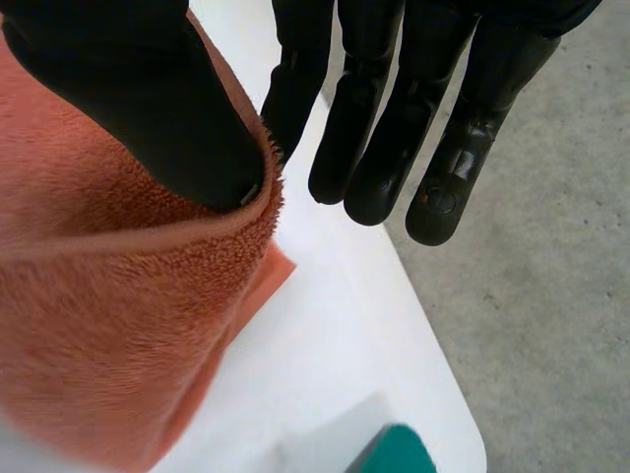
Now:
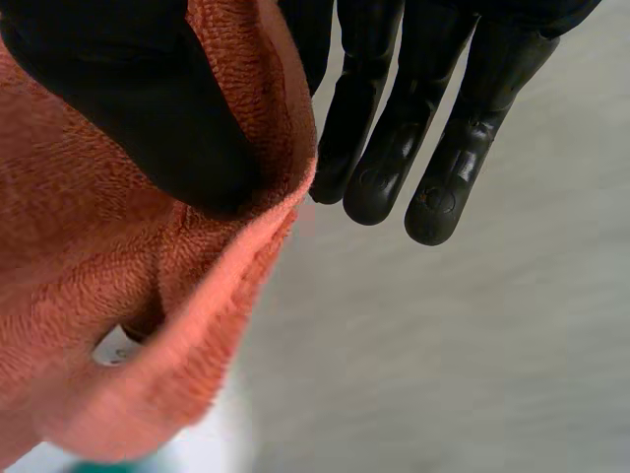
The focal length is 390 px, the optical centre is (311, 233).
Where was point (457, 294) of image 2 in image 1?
out of view
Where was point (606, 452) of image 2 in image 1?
out of view
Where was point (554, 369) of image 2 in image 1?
out of view
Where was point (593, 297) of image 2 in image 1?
out of view
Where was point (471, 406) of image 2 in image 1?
out of view
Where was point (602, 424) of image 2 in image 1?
out of view
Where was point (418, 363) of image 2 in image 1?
out of view
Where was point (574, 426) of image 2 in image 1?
out of view
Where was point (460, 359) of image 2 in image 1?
out of view
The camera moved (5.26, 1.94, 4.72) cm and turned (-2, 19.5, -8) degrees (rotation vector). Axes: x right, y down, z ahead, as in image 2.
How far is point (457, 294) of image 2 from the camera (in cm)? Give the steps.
In image 1: out of view, so can't triangulate
Depth by eye: about 41.6 cm
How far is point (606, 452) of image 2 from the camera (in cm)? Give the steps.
In image 1: out of view, so can't triangulate
Depth by eye: about 40.1 cm
